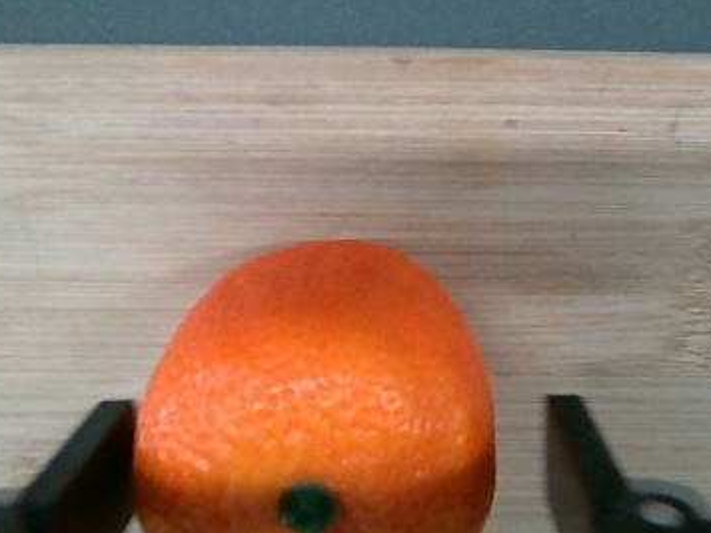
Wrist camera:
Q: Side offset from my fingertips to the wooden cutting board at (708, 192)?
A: right by 8.0 centimetres
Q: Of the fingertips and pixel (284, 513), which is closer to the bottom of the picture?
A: pixel (284, 513)
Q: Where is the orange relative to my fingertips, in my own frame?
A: left by 0.1 centimetres / up by 2.5 centimetres / back by 4.4 centimetres
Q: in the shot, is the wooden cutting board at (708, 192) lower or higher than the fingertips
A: higher
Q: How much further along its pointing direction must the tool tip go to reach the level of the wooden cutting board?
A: 1.3 centimetres
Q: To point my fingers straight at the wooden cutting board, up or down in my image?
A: up
